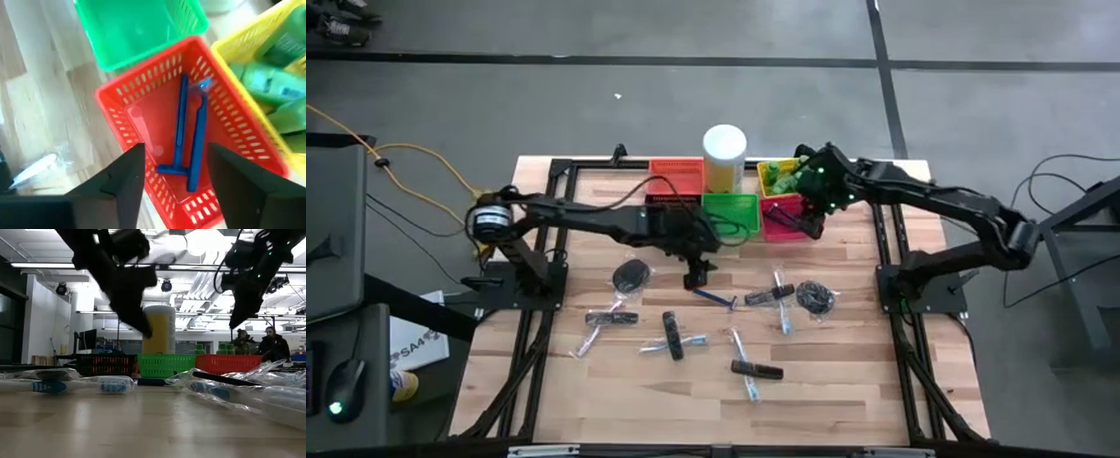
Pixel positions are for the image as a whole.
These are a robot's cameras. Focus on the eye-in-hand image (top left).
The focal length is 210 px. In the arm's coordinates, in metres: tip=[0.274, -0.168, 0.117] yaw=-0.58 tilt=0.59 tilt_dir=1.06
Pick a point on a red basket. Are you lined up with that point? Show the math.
Red basket: pixel (143, 104)
Spot straight below the gripper: (174, 155)
Error right in the image ≈ -0.034 m
Error up in the image ≈ 0.058 m
Image right, in the arm's axes = (cos(yaw), sin(yaw)) = (cos(-0.58), sin(-0.58)) = (0.836, -0.548)
Image up, in the arm's axes = (-sin(yaw), cos(yaw)) = (0.548, 0.836)
Move = error right * image right + error up * image up = -0.034 * (0.836, -0.548) + 0.058 * (0.548, 0.836) = (0.003, 0.067) m
Goal = tip + move = (0.274, -0.168) + (0.003, 0.067) = (0.277, -0.101) m
Length of the move = sqrt(0.003^2 + 0.067^2) = 0.067 m
Lined up (within 0.02 m)? 0.067 >= 0.02, so no
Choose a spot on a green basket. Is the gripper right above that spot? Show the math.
Green basket: pixel (143, 28)
Spot straight below the gripper: (174, 155)
Error right in the image ≈ -0.036 m
Error up in the image ≈ 0.158 m
Image right, in the arm's axes = (cos(yaw), sin(yaw)) = (cos(-0.58), sin(-0.58)) = (0.836, -0.548)
Image up, in the arm's axes = (-sin(yaw), cos(yaw)) = (0.548, 0.836)
Move = error right * image right + error up * image up = -0.036 * (0.836, -0.548) + 0.158 * (0.548, 0.836) = (0.056, 0.152) m
Goal = tip + move = (0.274, -0.168) + (0.056, 0.152) = (0.330, -0.016) m
Length of the move = sqrt(0.056^2 + 0.152^2) = 0.162 m
Lined up (within 0.02 m)? 0.162 >= 0.02, so no
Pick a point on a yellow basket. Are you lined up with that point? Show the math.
Yellow basket: pixel (251, 35)
Spot straight below the gripper: (174, 155)
Error right in the image ≈ 0.081 m
Error up in the image ≈ 0.122 m
Image right, in the arm's axes = (cos(yaw), sin(yaw)) = (cos(-0.58), sin(-0.58)) = (0.836, -0.548)
Image up, in the arm's axes = (-sin(yaw), cos(yaw)) = (0.548, 0.836)
Move = error right * image right + error up * image up = 0.081 * (0.836, -0.548) + 0.122 * (0.548, 0.836) = (0.135, 0.058) m
Goal = tip + move = (0.274, -0.168) + (0.135, 0.058) = (0.409, -0.110) m
Length of the move = sqrt(0.135^2 + 0.058^2) = 0.147 m
Lined up (within 0.02 m)? 0.147 >= 0.02, so no
